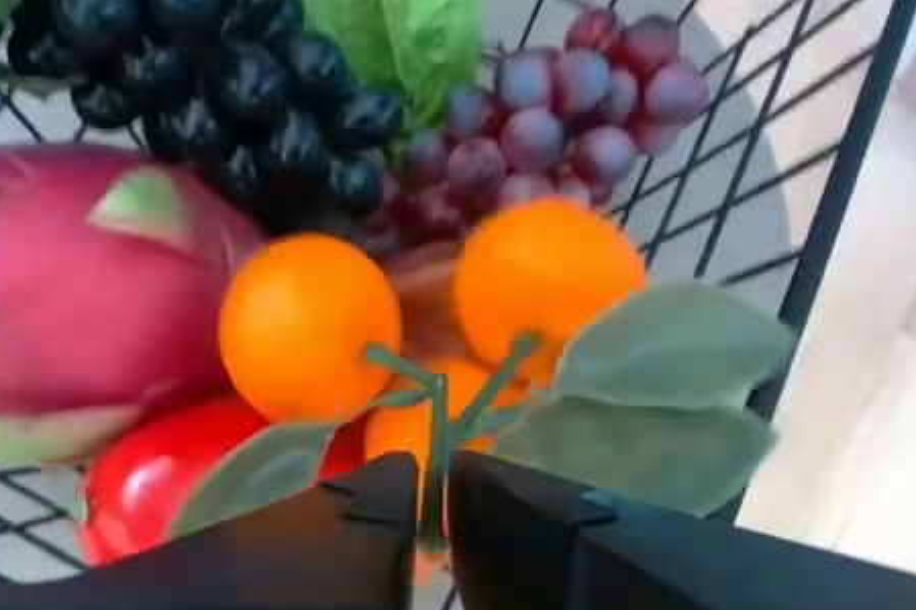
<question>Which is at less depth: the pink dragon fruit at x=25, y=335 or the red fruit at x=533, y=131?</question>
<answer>Closer: the pink dragon fruit</answer>
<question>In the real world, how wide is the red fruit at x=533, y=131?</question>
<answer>About 1.7 cm.</answer>
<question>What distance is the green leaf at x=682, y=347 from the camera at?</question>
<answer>That's 11.1 cm.</answer>
